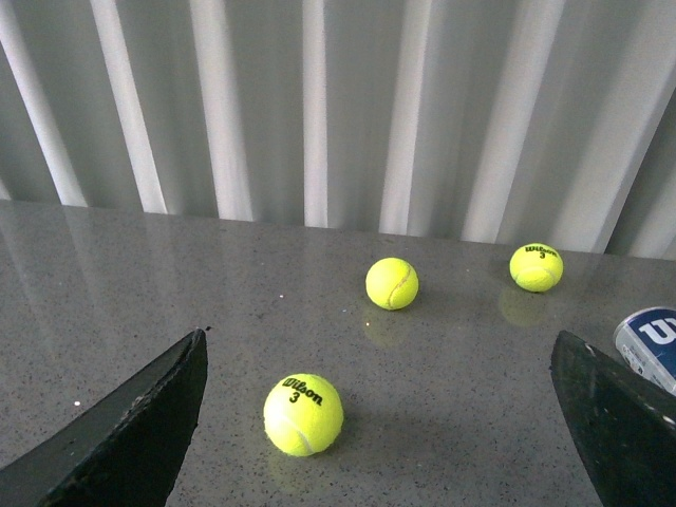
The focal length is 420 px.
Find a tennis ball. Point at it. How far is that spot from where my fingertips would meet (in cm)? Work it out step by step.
Where the fingertips would meet: at (374, 348), depth ≈ 10.2 cm
Tennis ball: at (303, 415), depth ≈ 33.9 cm
Forward = object depth − fingertip depth = 33.9 − 10.2 = 23.7 cm
Right of the fingertips ≈ -3.6 cm
Down from the fingertips ≈ 10.4 cm
Distance = √(forward² + right² + down²) = √(23.7² + (-3.6)² + 10.4²) = 26.1 cm
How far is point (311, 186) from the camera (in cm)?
70.8
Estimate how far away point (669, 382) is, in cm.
34.4
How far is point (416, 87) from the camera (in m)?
0.594
